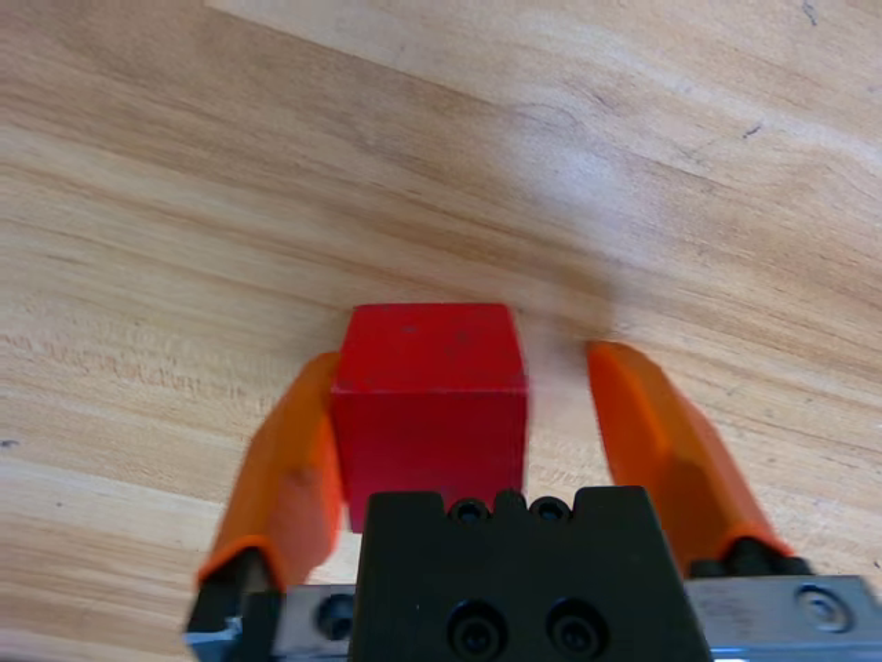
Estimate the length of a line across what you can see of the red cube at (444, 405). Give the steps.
Real size ≈ 3.9 cm
Endpoints: (333, 423), (526, 392)
Apparent size = sqrt((526 - 333)^2 + (423 - 392)^2) = 195 px
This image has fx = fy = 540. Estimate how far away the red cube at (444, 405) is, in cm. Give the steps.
Distance from the camera = focal length * real size / apparent size = 540 * 3.9 / 195 = 10.8 cm
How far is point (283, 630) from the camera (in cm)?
7.2
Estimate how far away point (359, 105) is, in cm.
11.8
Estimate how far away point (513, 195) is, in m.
0.13
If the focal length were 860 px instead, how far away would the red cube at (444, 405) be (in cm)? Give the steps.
Distance from the camera = focal length * real size / apparent size = 860 * 3.9 / 195 = 17.2 cm
